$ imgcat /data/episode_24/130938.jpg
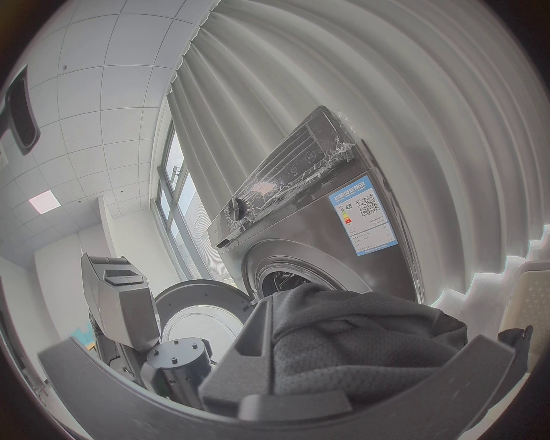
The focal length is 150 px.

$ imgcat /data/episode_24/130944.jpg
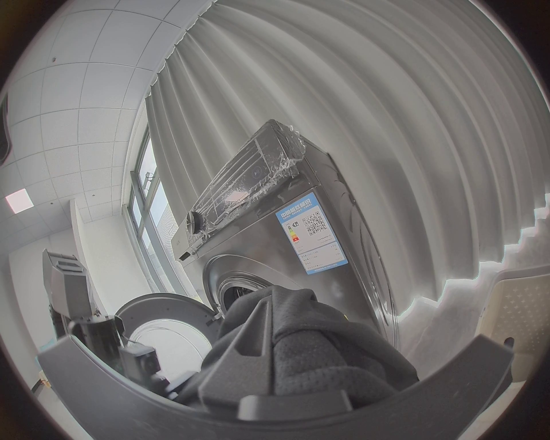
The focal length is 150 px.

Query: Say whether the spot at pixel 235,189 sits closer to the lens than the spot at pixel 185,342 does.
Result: yep
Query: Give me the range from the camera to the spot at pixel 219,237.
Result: ~0.31 metres
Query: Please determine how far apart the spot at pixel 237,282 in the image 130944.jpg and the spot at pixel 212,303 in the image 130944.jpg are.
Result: ~0.25 metres
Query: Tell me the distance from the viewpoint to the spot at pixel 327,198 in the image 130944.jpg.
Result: ~0.20 metres
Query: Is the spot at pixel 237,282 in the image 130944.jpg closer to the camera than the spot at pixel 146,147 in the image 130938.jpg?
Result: yep
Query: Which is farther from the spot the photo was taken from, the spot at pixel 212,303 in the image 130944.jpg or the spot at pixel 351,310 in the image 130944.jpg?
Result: the spot at pixel 212,303 in the image 130944.jpg
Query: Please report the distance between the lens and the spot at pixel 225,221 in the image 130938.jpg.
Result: ~0.45 metres
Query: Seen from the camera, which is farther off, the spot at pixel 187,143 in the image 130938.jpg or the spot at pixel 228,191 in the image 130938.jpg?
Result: the spot at pixel 187,143 in the image 130938.jpg
